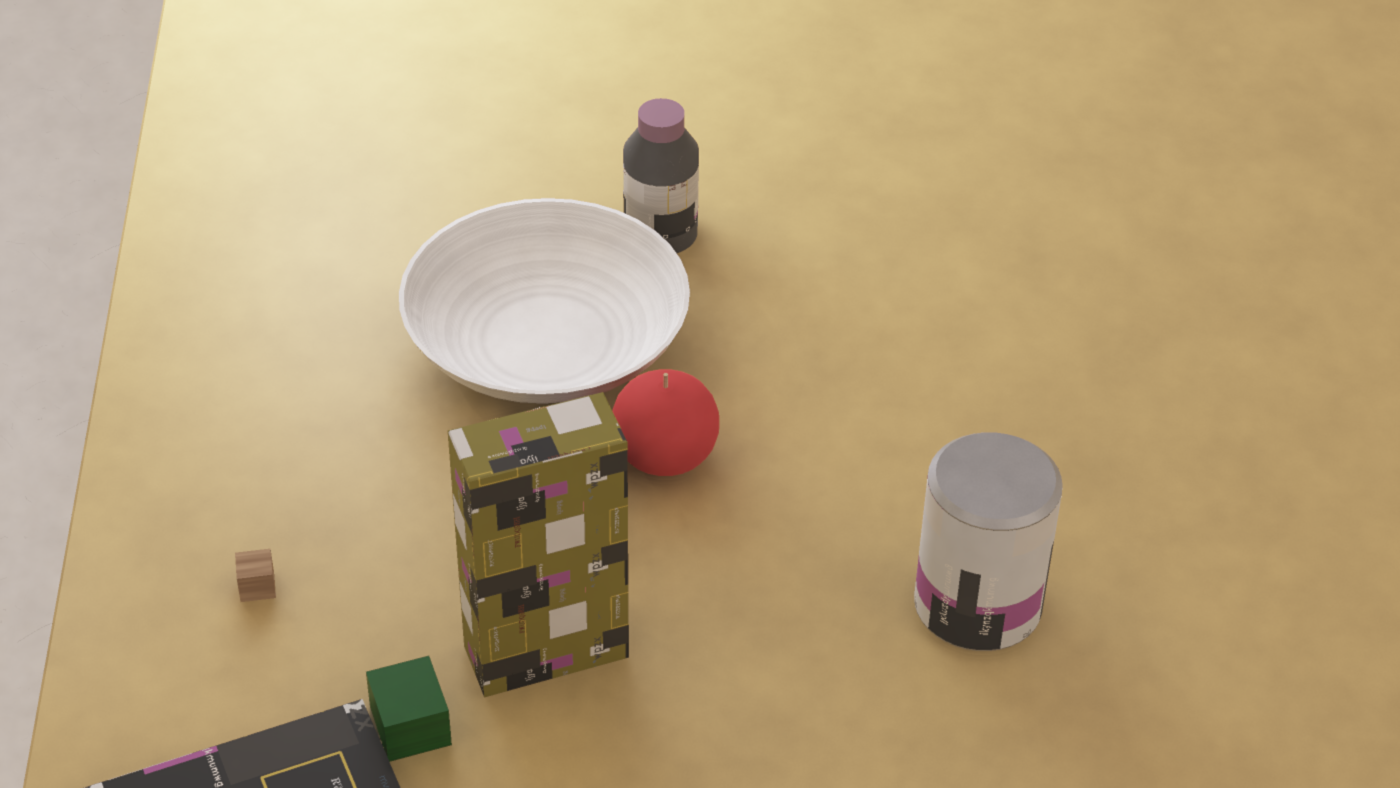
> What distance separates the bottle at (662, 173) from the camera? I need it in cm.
Around 165 cm.
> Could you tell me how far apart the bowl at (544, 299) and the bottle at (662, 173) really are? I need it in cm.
Around 11 cm.
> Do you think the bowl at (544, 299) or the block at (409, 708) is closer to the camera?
The block.
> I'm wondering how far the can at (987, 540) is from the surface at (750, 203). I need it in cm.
Around 42 cm.
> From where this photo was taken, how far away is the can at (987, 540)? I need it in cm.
Around 139 cm.
